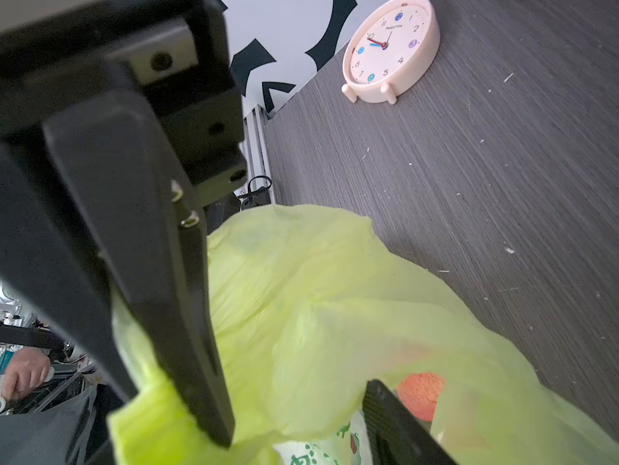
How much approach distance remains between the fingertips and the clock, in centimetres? 37.3
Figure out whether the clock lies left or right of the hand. right
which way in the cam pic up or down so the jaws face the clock up
